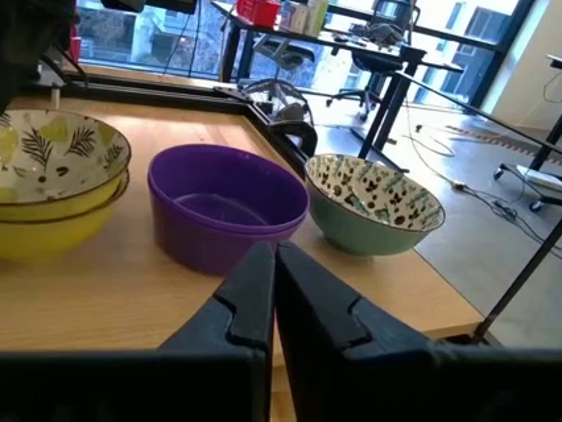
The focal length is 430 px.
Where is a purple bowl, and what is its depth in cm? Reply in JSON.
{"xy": [226, 186], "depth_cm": 36.1}
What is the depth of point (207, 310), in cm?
6.8
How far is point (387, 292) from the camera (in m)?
0.323
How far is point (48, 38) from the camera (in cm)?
26.0
